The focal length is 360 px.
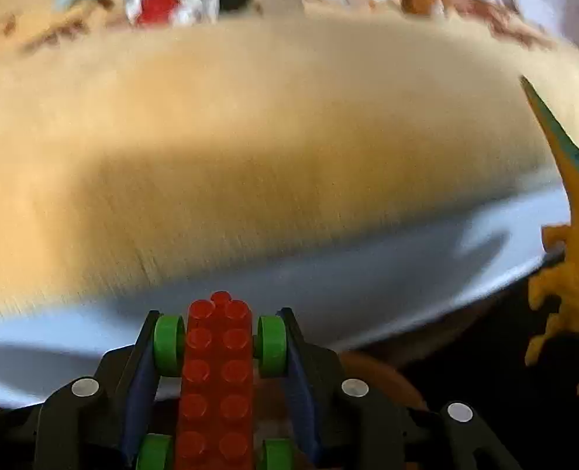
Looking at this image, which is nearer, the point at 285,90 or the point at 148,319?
the point at 148,319

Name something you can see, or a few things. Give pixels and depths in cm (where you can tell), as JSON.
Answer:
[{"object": "yellow flowered blanket", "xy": [161, 136], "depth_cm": 12.5}, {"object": "orange bin", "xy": [383, 382]}]

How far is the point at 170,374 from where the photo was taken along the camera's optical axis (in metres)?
0.093

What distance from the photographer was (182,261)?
132 mm

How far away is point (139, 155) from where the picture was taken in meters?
0.121

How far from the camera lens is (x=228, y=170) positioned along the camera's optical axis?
0.418 ft

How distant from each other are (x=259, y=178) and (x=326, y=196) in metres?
0.028

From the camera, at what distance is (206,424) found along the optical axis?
74mm

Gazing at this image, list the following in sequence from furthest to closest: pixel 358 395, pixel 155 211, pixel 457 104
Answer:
pixel 457 104 → pixel 155 211 → pixel 358 395

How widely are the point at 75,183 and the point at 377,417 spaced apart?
4.77 inches

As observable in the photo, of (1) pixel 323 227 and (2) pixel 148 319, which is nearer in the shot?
(2) pixel 148 319

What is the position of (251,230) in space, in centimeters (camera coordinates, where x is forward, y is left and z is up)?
(13.7, 1.4, 0.2)

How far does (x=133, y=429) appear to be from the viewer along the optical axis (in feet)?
0.214

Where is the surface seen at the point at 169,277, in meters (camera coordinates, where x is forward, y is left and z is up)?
(0.134, 0.046, -0.017)

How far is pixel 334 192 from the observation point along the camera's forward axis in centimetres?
14.3

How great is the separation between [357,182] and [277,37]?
3.84 inches

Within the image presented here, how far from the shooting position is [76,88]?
0.450 ft

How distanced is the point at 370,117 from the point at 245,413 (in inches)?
4.82
